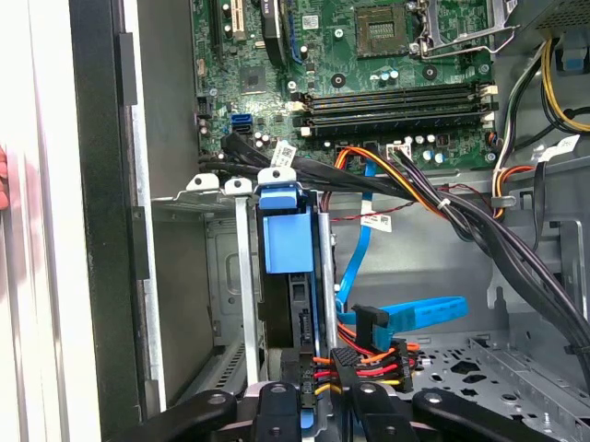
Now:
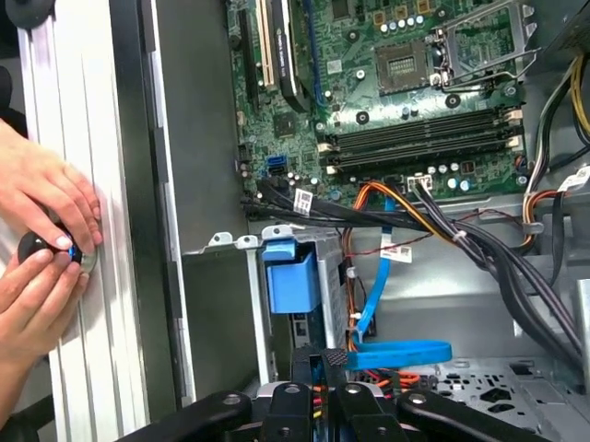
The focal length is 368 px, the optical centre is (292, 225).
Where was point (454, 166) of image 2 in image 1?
[430, 137]
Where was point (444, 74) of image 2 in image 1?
[424, 43]
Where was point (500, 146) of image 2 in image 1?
[475, 121]
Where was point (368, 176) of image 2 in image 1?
[345, 141]
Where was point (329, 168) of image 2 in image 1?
[304, 130]
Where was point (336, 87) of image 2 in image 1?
[311, 44]
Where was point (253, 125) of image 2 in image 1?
[215, 77]
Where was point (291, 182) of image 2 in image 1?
[258, 144]
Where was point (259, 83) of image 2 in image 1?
[225, 29]
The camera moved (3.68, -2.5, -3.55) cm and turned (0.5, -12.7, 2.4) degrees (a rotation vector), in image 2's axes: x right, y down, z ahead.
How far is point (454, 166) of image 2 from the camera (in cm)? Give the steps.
In image 1: (430, 137)
Lens distortion: small
Without the rotation = (430, 137) rotated by (-0.5, 12.7, -2.4) degrees = (528, 122)
Shift in x = 528 - 454 = 74 px
Pixels from centre = 528 - 292 = 236 px
Depth = (focal length * move right - pixels from centre * move ahead) / shift = (368 * 3.68 - 236 * (-3.55)) / 74 = (1354.24 - (-837.8)) / 74 = 2192.04 / 74 = 29.6 cm
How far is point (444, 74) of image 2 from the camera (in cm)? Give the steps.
In image 1: (424, 43)
Lens distortion: small
Without the rotation = (424, 43) rotated by (-0.5, 12.7, -2.4) degrees = (516, 19)
Shift in x = 516 - 444 = 72 px
Pixels from centre = 516 - 292 = 224 px
Depth = (focal length * move right - pixels from centre * move ahead) / shift = (368 * 3.68 - 224 * (-3.55)) / 72 = (1354.24 - (-795.2)) / 72 = 2149.44 / 72 = 29.9 cm
